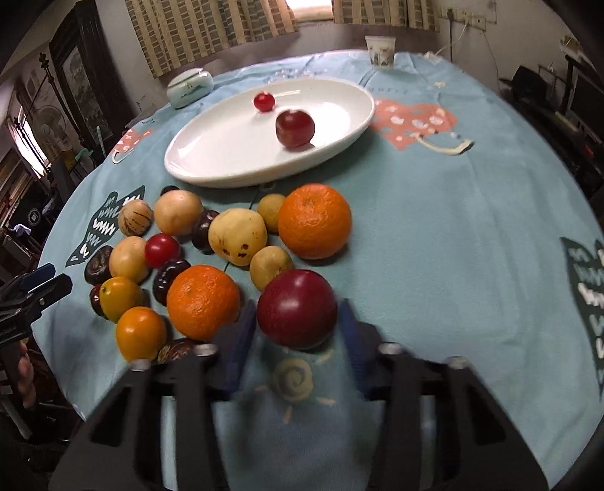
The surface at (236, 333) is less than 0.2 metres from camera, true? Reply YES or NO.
YES.
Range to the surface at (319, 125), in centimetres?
24.4 centimetres.
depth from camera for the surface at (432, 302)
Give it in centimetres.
11.8 centimetres.
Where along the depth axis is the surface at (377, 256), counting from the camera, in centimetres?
14.4 centimetres.
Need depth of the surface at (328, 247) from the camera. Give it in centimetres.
13.3 centimetres.
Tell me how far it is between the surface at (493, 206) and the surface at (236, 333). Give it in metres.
0.208 metres.
